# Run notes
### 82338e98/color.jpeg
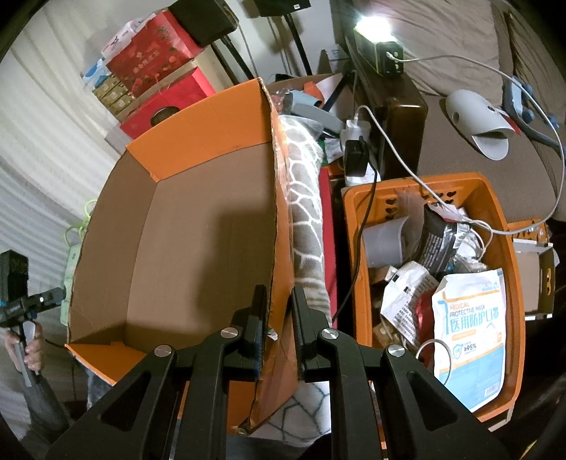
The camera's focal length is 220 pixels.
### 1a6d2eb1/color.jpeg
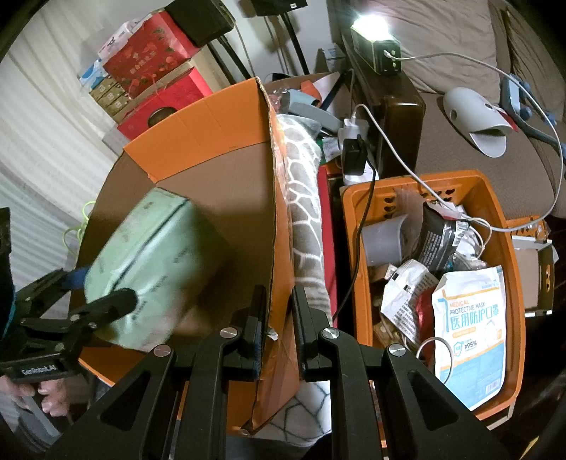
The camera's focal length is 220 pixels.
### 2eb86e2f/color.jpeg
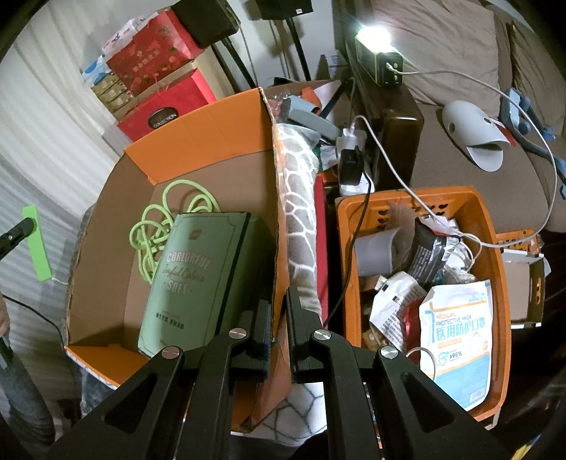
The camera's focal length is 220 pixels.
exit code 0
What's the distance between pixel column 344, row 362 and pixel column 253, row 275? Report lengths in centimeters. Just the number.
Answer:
8.7
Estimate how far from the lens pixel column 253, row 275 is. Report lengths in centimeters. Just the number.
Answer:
13.8
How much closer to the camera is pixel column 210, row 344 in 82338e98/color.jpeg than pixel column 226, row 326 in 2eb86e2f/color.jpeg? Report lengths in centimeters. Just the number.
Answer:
4.9
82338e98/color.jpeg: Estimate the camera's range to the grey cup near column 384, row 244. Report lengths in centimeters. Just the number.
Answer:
24.8
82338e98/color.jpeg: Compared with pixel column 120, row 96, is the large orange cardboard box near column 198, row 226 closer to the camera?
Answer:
yes
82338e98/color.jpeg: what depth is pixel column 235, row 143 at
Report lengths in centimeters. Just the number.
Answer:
27.9
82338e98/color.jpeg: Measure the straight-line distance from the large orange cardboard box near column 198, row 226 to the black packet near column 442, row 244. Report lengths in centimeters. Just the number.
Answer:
28.9
